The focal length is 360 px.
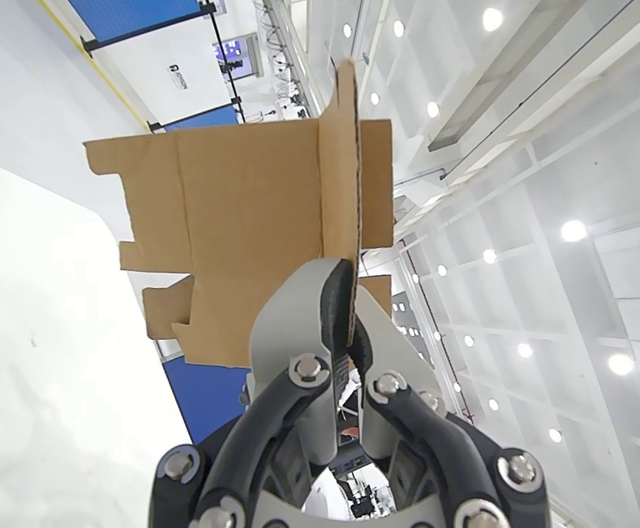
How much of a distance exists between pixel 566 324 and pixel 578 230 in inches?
49.16

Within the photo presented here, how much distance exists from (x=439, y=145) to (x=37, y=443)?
5474 millimetres

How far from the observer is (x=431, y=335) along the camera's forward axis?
7087mm

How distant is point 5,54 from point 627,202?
15.050 feet

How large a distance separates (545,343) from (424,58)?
413.1 cm

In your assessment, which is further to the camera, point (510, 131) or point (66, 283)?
point (510, 131)

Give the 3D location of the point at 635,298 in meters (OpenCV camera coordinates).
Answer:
(3.085, 0.322, 3.130)

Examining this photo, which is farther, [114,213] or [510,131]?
[510,131]

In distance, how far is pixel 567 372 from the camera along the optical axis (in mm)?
4260

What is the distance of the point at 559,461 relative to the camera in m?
4.783

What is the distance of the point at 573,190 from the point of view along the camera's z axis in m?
3.484

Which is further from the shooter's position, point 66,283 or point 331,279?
point 66,283

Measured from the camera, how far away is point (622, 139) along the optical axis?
2.879 meters

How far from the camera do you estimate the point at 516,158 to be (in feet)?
13.356

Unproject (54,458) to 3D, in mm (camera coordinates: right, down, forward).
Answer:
(-279, 202, 358)

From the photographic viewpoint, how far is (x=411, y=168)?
17.284 ft

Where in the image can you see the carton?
(241, 205)

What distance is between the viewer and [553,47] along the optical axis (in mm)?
3177
